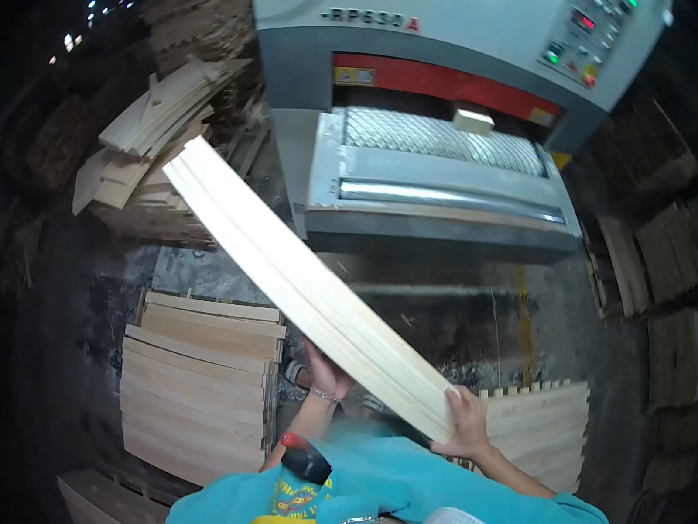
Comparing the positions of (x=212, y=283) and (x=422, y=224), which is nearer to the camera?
(x=422, y=224)

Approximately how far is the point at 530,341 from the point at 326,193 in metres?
1.613

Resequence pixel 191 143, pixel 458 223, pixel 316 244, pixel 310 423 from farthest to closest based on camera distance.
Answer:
pixel 316 244 → pixel 458 223 → pixel 191 143 → pixel 310 423

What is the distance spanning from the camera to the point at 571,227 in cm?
58.5

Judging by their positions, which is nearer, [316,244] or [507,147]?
[507,147]

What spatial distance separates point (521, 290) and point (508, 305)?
17.5cm

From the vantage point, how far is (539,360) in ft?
4.430

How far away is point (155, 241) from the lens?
157.8 centimetres

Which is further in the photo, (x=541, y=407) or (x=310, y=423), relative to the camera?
(x=541, y=407)

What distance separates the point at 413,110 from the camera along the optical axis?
0.711 metres

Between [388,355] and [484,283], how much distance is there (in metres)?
1.362

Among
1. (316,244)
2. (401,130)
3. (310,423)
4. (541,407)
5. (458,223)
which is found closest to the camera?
(310,423)

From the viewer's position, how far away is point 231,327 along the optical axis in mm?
1220

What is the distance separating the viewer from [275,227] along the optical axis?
18.30 inches

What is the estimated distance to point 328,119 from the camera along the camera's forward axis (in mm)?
680

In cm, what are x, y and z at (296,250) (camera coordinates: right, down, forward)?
(-9.2, -2.0, 46.3)

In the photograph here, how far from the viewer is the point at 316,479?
0.216m

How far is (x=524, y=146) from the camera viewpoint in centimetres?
70.2

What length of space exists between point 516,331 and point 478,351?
0.325 metres

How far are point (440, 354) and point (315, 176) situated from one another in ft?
3.914

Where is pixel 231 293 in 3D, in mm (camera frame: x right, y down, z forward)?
(-703, 182, 1484)

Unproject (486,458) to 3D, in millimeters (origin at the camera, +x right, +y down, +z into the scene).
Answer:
(238, 347, 332)

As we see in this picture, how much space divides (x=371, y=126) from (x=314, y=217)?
313 millimetres
